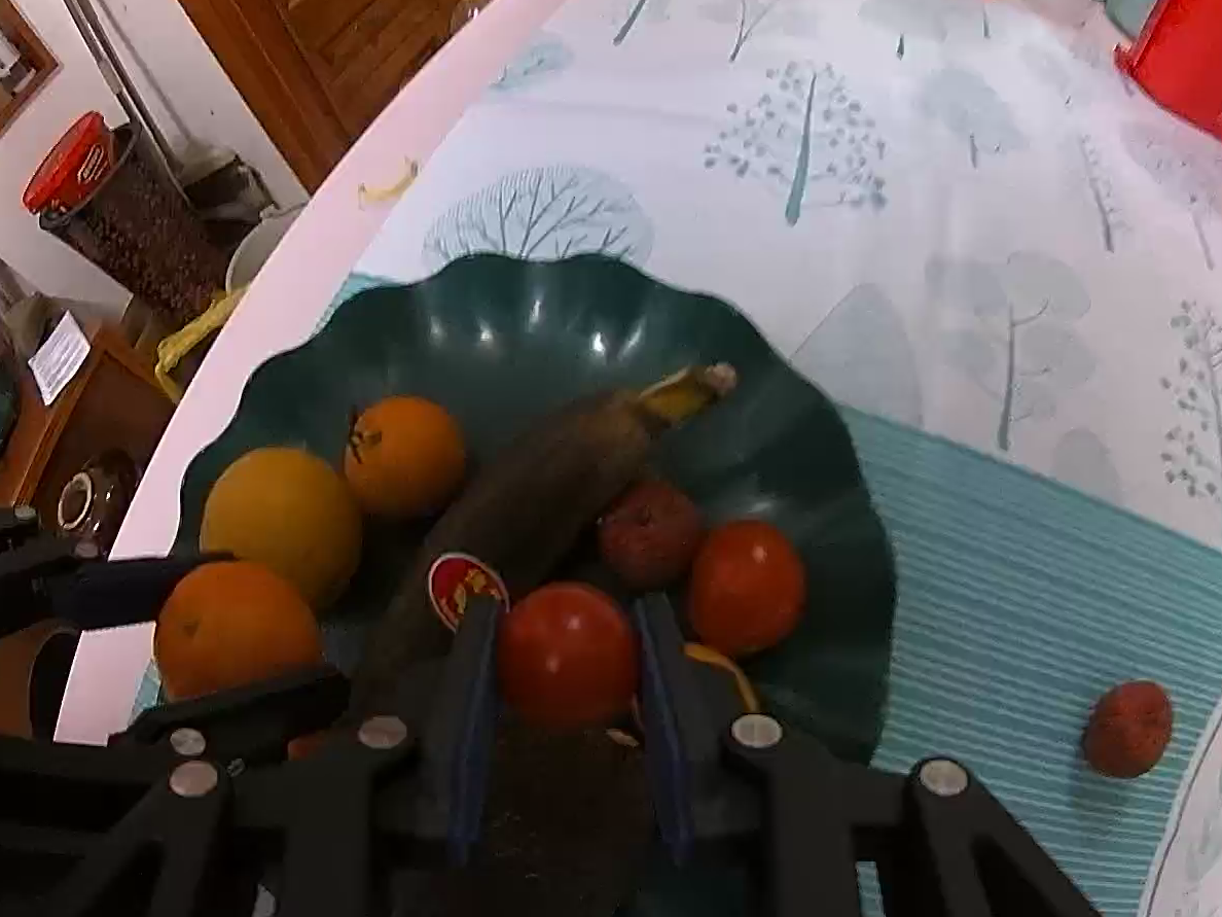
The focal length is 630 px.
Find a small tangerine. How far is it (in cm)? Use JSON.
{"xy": [404, 454], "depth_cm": 18.2}
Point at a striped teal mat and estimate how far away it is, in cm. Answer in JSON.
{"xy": [1026, 594], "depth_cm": 16.2}
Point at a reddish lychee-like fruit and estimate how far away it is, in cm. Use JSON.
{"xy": [650, 532], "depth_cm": 16.5}
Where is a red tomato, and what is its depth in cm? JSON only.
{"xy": [568, 656], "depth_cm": 10.5}
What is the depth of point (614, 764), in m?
0.13
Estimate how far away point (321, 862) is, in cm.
5.5
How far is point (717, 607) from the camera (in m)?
0.16
